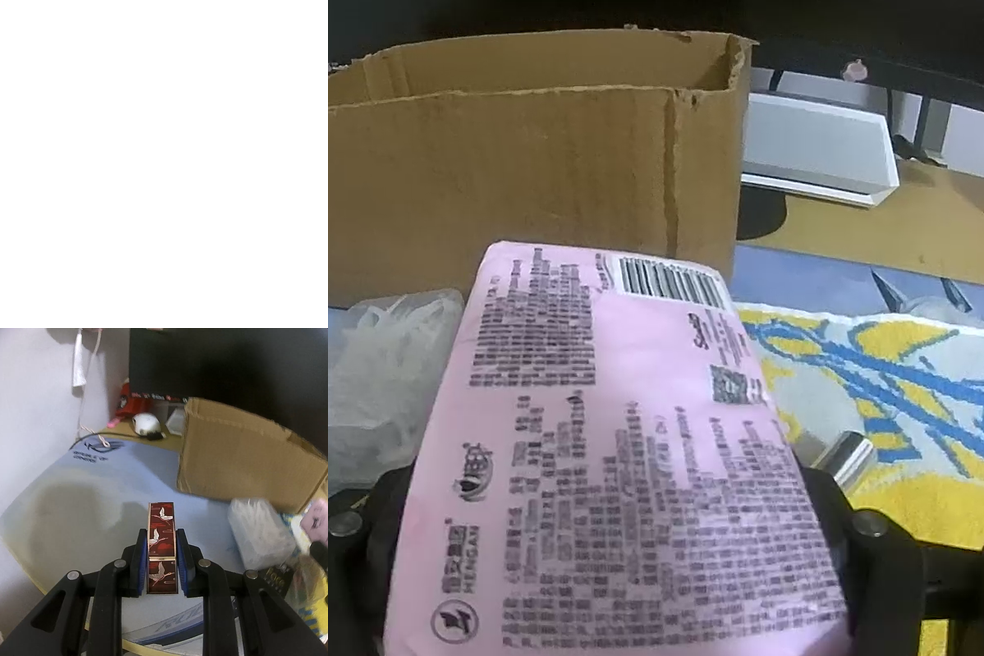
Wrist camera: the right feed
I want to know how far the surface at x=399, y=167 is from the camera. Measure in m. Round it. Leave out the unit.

0.16

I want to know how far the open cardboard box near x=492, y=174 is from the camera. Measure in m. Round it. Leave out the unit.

0.16

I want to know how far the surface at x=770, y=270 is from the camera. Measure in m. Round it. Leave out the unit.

0.26

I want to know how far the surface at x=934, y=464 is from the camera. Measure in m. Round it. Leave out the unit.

0.17

